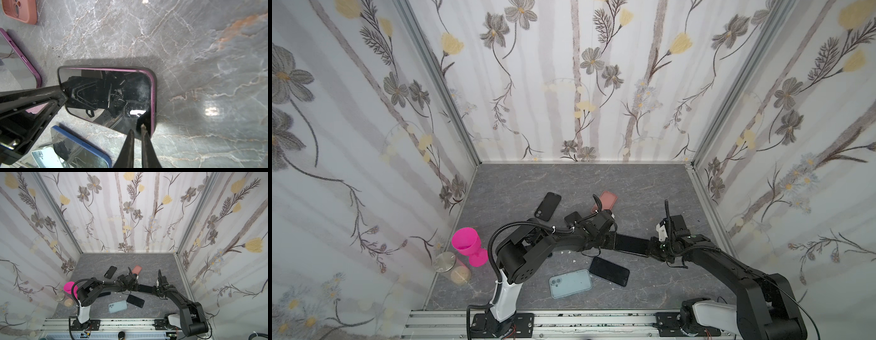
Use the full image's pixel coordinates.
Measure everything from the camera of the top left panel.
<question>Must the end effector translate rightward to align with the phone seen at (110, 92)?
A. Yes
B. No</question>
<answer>B.</answer>
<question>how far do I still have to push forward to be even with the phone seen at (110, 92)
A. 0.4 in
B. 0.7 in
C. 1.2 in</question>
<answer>C.</answer>
